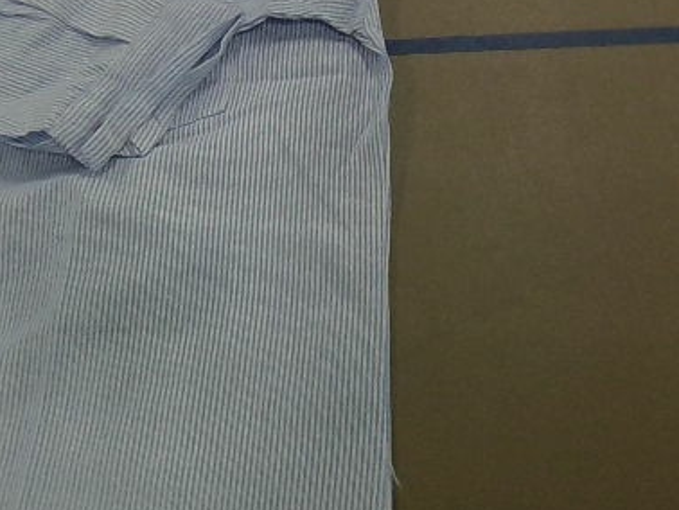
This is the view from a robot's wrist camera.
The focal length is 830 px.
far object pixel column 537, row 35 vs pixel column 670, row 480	Pixel column 537, row 35.
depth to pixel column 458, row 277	37.8 cm.
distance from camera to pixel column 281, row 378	35.7 cm.
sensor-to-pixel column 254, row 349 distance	36.3 cm.
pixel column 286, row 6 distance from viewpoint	43.9 cm.
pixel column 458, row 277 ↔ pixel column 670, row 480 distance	12.0 cm.
